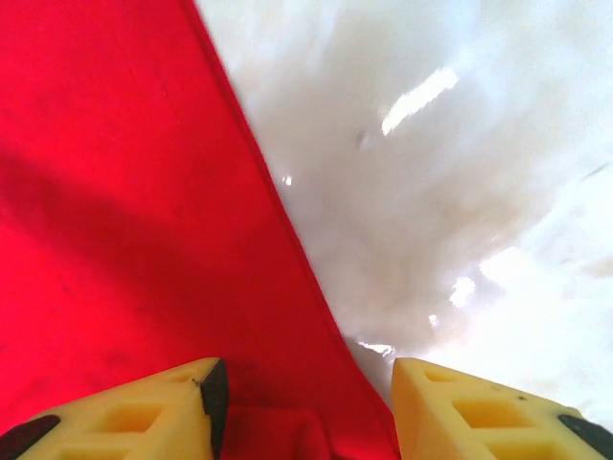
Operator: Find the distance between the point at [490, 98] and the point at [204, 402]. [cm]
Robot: 10.0
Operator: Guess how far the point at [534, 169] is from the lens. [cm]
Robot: 10.0
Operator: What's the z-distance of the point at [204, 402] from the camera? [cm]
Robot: 7.7
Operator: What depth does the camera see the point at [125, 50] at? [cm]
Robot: 9.5
